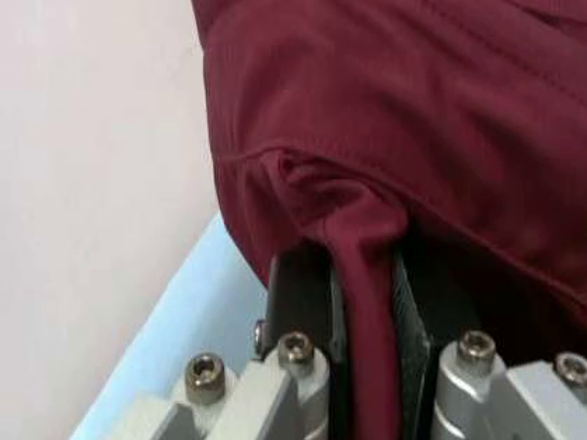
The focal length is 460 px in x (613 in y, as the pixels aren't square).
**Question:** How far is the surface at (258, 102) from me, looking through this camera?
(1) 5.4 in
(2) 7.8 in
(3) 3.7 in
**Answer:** (1)

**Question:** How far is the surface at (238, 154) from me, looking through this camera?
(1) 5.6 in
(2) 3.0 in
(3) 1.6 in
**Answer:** (1)

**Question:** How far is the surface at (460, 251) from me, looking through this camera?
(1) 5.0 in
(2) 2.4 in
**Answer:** (1)

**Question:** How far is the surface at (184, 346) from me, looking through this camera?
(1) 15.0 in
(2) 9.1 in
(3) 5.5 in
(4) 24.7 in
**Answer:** (4)

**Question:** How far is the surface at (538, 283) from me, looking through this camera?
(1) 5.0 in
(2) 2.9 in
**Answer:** (1)

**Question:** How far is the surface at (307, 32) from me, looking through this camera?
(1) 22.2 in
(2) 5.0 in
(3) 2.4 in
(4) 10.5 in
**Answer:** (2)

